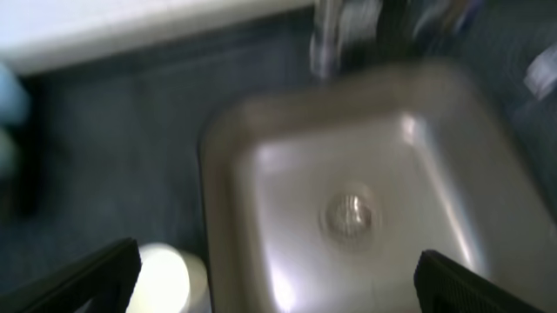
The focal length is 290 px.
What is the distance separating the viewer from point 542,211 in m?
0.370

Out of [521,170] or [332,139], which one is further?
[332,139]

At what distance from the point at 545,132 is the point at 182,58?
0.574 m

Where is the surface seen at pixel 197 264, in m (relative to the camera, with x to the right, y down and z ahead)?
(-0.094, 0.125, 0.337)

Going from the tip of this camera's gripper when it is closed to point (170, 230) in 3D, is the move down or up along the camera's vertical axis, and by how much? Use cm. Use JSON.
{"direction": "down", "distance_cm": 6.4}

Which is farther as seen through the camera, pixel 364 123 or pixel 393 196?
pixel 364 123

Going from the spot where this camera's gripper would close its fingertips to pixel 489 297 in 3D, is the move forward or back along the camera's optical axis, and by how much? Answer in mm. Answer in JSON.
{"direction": "back", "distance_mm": 30}

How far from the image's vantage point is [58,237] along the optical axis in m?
0.407

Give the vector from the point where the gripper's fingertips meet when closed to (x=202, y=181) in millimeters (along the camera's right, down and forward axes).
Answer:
(-111, -2, 323)

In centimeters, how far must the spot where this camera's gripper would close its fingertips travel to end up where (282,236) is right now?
39.3

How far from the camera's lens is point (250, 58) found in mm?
497

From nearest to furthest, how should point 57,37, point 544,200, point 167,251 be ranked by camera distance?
point 167,251
point 544,200
point 57,37

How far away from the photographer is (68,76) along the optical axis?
486 mm

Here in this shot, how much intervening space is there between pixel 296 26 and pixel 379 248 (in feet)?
1.334

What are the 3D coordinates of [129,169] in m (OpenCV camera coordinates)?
(-0.227, 0.016, 0.436)

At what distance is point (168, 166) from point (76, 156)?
0.536 ft

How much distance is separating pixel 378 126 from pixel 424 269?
0.465 meters

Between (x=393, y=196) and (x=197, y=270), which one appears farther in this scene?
(x=393, y=196)

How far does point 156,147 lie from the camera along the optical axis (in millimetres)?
446

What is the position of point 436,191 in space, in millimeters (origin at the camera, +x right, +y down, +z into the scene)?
(268, 55, 478)

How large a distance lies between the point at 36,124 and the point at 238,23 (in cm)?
37.6

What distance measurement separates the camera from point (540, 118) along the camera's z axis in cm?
40.4

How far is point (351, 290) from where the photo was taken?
1.431 feet

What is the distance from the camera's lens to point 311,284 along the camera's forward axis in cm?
44.5

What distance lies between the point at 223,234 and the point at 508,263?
409 mm

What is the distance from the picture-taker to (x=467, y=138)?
45.5cm

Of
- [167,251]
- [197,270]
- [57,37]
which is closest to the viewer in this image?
[167,251]
